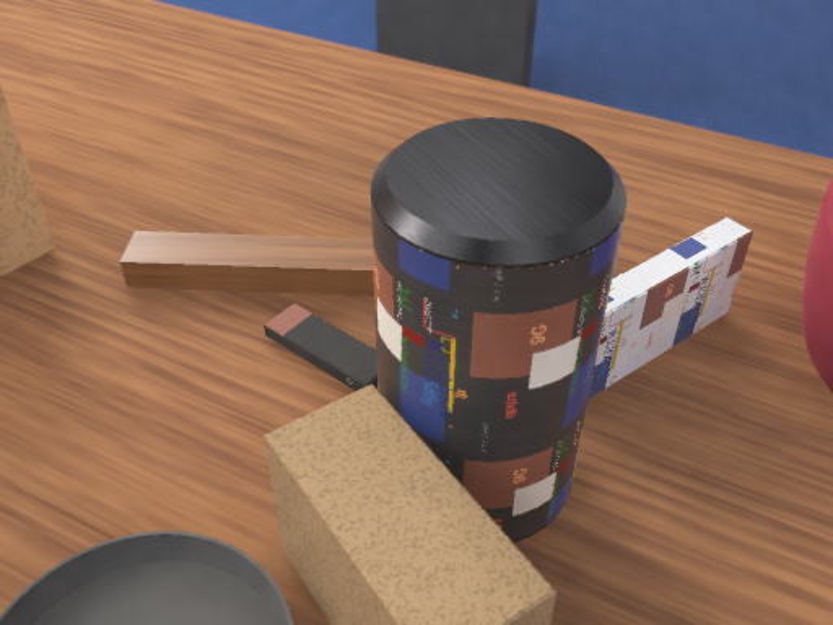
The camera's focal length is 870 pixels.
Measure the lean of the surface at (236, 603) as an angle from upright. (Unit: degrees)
90°
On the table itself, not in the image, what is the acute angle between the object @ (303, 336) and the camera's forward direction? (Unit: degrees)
51°
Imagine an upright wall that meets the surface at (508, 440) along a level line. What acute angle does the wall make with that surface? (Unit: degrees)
0°
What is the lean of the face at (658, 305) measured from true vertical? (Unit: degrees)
0°
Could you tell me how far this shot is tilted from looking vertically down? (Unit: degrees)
49°
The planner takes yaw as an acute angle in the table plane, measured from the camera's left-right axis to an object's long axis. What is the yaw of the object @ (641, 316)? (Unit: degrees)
37°
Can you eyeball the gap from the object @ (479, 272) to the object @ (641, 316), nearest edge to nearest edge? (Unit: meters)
0.016 m
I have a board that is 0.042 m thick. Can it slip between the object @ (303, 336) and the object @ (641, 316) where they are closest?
yes
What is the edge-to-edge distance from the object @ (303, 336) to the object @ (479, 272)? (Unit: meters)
0.019 m
